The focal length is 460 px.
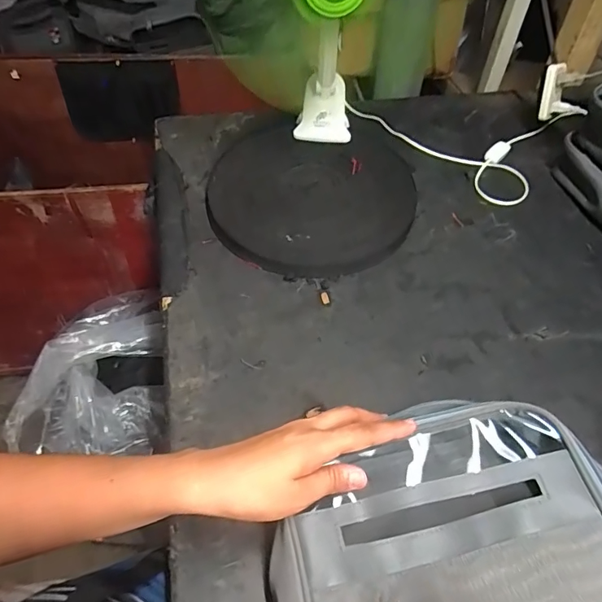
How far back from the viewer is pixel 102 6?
4.260 feet

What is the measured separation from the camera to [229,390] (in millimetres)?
448

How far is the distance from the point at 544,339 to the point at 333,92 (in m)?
0.448

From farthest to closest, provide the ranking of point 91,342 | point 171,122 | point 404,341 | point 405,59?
point 405,59, point 91,342, point 171,122, point 404,341

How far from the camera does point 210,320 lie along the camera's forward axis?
0.500 m

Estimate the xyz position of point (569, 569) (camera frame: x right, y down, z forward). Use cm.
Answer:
(16.7, 16.7, 28.4)

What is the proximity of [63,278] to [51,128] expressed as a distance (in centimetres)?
64.9

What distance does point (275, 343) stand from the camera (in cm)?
48.8

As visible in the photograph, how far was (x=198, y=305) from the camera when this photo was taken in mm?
512

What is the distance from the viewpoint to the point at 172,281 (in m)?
0.522

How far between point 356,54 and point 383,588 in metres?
1.161

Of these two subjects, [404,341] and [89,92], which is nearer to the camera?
[404,341]

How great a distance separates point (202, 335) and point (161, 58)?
1.123m

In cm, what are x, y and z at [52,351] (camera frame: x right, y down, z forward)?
(-44.3, 8.9, 81.3)

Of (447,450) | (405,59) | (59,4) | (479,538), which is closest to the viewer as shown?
(479,538)

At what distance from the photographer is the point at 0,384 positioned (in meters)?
1.326

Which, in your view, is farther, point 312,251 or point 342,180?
point 342,180

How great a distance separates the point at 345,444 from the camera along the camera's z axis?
0.322 metres

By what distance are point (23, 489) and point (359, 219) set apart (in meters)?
0.446

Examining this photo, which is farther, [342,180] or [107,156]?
[107,156]

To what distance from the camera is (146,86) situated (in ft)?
4.326

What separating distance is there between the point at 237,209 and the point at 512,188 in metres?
0.400

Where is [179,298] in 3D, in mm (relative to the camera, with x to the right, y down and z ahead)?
(-138, -3, 518)
